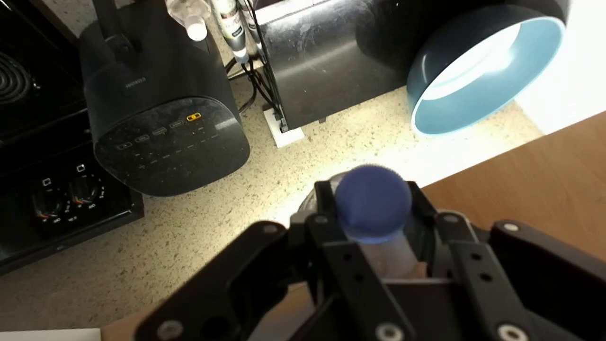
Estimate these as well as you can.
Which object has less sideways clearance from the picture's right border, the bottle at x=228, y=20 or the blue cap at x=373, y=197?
the blue cap
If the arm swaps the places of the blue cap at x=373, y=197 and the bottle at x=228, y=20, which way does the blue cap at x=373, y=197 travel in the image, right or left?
left
